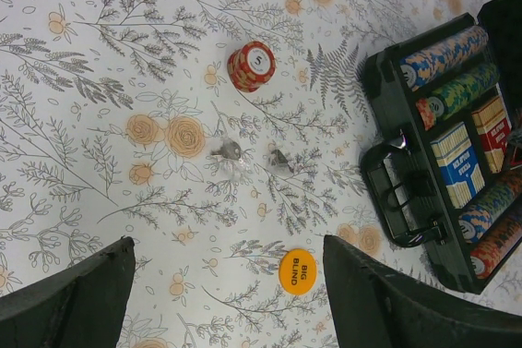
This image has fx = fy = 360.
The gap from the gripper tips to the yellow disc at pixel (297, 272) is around 253 millimetres.
